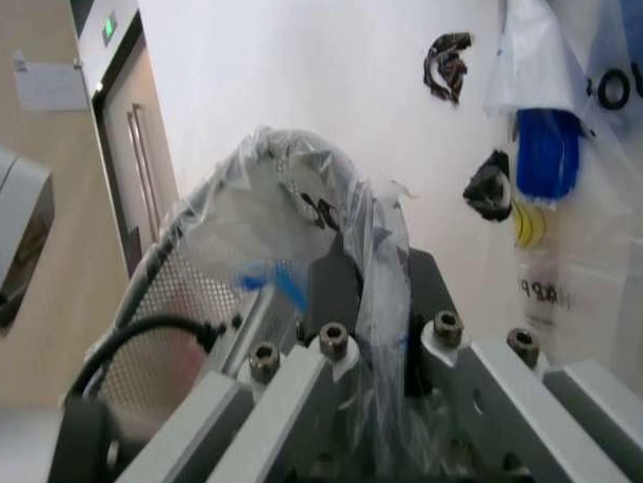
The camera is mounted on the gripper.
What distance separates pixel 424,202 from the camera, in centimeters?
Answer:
48.0
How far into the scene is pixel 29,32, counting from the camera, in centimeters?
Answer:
193.9
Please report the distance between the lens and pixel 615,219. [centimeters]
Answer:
29.1
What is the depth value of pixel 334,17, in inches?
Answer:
21.2
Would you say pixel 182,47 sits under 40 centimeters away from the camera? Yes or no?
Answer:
No
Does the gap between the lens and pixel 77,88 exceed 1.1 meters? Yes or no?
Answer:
Yes
